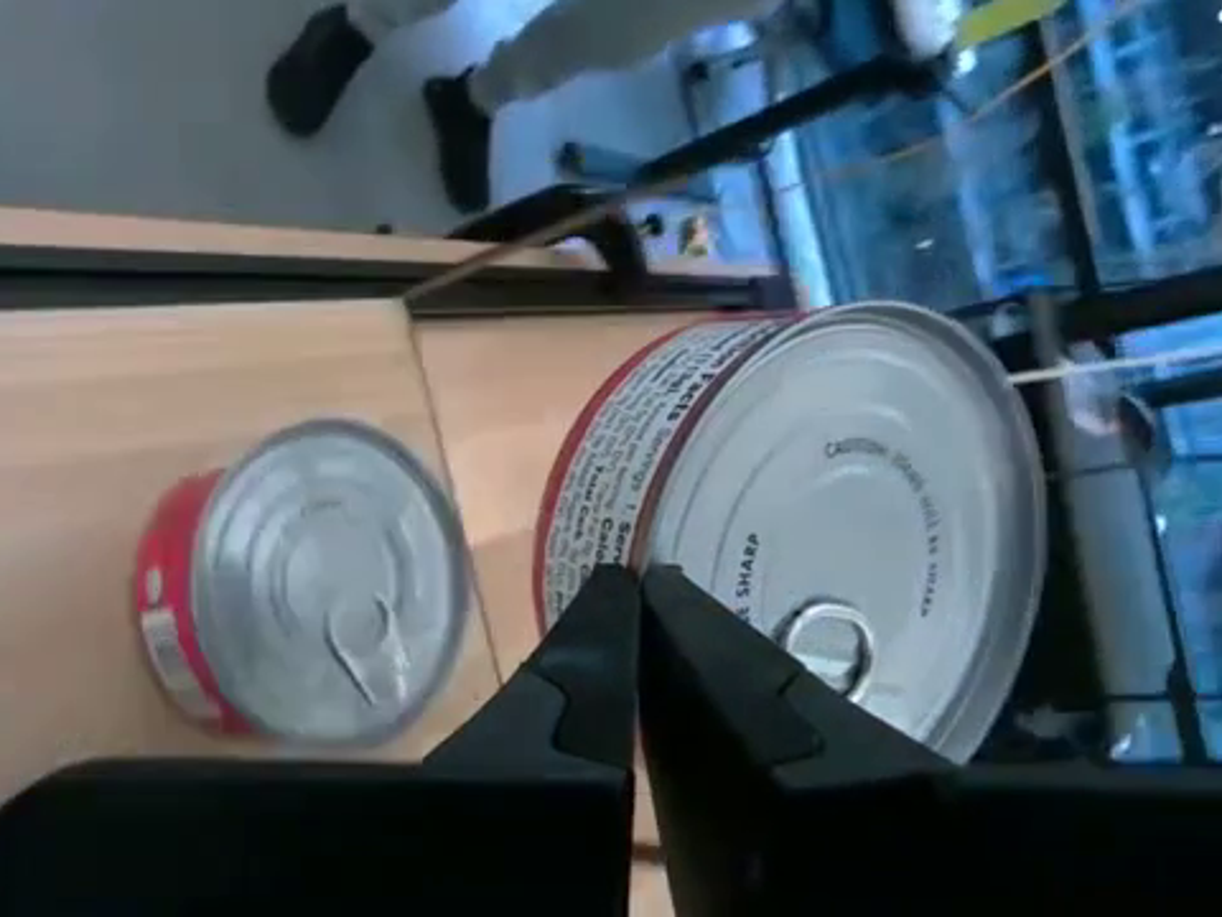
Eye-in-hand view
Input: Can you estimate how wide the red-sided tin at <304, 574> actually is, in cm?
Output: 8.9
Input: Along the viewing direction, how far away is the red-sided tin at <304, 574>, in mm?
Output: 205
